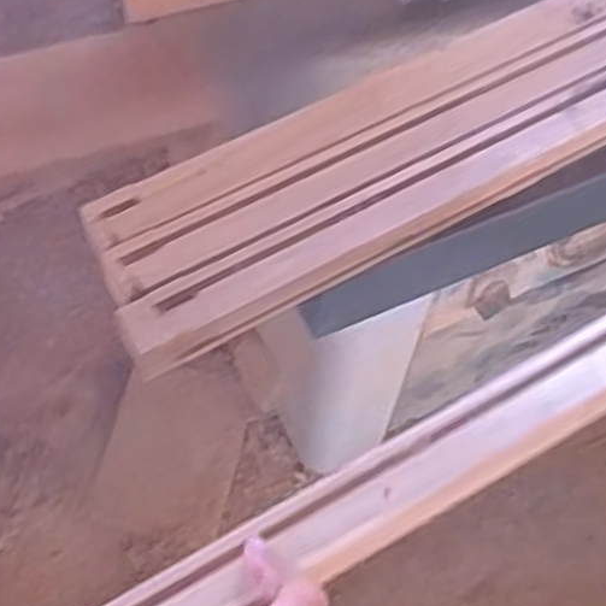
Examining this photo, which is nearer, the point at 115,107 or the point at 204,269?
the point at 204,269

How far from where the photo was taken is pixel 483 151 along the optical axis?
0.848 meters

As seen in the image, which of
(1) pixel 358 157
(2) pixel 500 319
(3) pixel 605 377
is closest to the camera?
(3) pixel 605 377

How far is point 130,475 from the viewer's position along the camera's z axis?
5.045ft

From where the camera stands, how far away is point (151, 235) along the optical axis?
2.568 feet

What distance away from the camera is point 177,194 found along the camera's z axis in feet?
2.649

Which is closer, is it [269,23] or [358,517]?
[358,517]

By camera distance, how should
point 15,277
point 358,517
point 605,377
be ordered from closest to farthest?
point 358,517
point 605,377
point 15,277

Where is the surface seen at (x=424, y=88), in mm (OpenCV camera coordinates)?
(116, -203, 884)

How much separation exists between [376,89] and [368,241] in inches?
6.74

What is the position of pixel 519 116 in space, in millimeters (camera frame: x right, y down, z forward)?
(203, -174, 871)

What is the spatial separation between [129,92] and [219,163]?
159 millimetres

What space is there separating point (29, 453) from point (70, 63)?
83.3cm

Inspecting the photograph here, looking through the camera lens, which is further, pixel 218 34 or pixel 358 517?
pixel 218 34

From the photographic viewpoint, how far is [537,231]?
36.85 inches

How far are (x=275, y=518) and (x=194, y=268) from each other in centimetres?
25.0

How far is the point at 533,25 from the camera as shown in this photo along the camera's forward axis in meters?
0.928

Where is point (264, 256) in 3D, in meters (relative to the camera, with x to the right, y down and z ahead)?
(-0.033, -0.040, 0.779)

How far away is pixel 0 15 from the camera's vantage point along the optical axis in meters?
1.551

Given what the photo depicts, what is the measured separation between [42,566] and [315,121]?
38.04 inches

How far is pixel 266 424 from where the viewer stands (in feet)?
5.144

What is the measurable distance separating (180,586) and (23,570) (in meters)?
0.981

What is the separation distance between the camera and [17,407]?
1579mm
